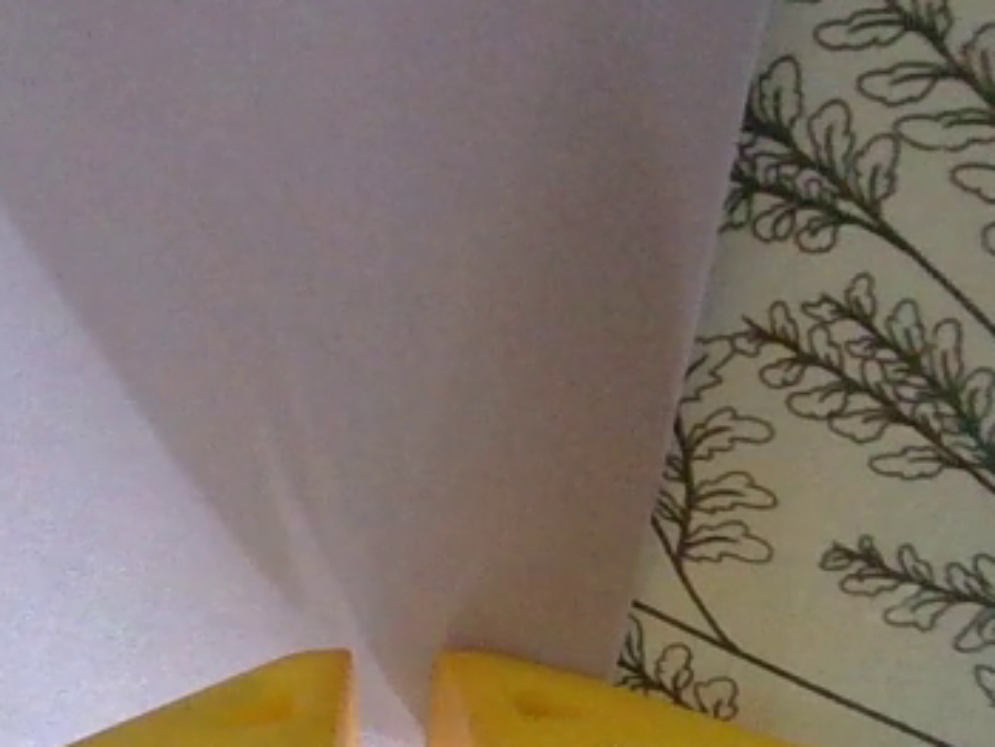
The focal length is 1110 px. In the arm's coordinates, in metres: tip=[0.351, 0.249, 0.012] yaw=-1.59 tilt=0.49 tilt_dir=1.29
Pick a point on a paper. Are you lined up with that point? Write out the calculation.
Paper: at (245, 24)
Spot straight below the gripper: (410, 699)
Offset right in the image: about -0.012 m
Offset up in the image: about 0.056 m
Image right, in the arm's axes = (cos(yaw), sin(yaw)) = (cos(-1.59), sin(-1.59)) = (-0.019, -1.000)
Image up, in the arm's axes = (-sin(yaw), cos(yaw)) = (1.000, -0.019)
Move = offset right * image right + offset up * image up = -0.012 * (-0.019, -1.000) + 0.056 * (1.000, -0.019) = (0.056, 0.011) m
Goal = tip + move = (0.351, 0.249) + (0.056, 0.011) = (0.407, 0.260) m
Distance to move = sqrt(0.056^2 + 0.011^2) = 0.057 m
Lined up (within 0.02 m)? 0.057 >= 0.02, so no
